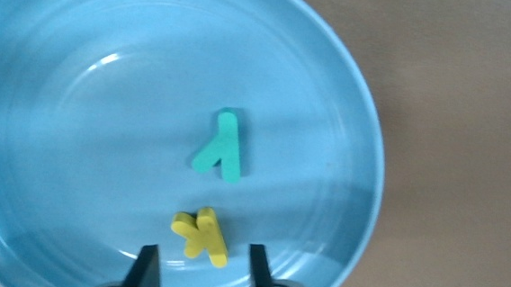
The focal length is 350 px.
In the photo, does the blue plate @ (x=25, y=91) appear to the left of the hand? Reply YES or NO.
YES

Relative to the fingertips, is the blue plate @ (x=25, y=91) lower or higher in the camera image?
higher

